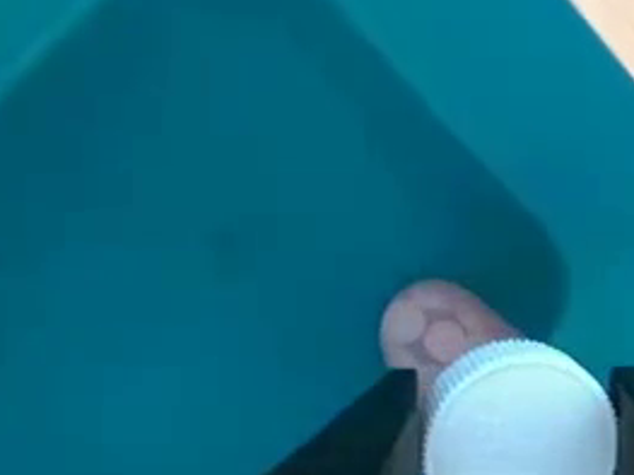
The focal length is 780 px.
[request] In the actual world, the surface at 210,292 is how far from the surface at 20,324 (centimetres)? Leave out the unit.
[reply] 3.5
[request] Tell me if the surface at 210,292 is nearer to the camera than 30cm. Write 1 for yes and 0 for no.
[reply] 1
[request] From this vantage point, how far off is the surface at 20,324 (centimetres)? Leave out the unit.
[reply] 15.6
